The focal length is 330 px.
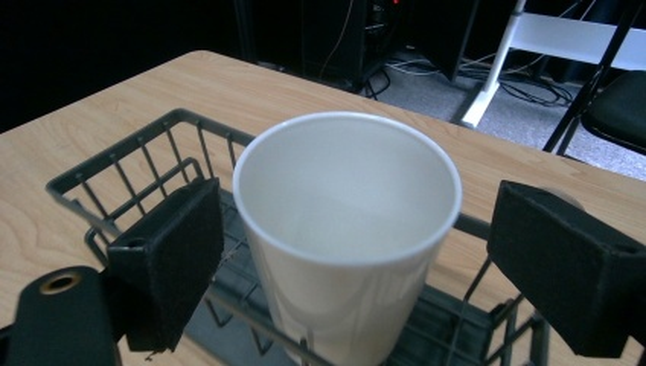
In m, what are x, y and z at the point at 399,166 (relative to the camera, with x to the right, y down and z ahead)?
(0.033, -0.007, 0.140)

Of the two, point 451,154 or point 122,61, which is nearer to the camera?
point 451,154

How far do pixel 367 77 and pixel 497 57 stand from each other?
595 millimetres

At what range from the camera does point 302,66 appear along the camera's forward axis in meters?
1.611

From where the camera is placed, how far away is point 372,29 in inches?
62.12

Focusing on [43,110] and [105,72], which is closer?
[43,110]

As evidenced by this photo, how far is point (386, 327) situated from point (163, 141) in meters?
0.335

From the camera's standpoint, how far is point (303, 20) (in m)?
1.458

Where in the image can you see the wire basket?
(122, 163)

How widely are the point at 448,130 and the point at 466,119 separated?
1171 mm

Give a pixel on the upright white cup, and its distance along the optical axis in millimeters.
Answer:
(346,229), 166 millimeters

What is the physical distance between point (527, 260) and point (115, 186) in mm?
343

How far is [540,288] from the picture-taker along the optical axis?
3.00 inches

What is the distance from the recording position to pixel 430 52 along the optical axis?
66.90 inches

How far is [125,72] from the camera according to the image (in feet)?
3.854

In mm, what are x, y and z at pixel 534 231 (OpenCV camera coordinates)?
(50, 11, 77)

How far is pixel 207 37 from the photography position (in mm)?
1380

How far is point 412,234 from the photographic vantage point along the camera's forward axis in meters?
0.146

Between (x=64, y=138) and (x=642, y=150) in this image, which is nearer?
(x=64, y=138)
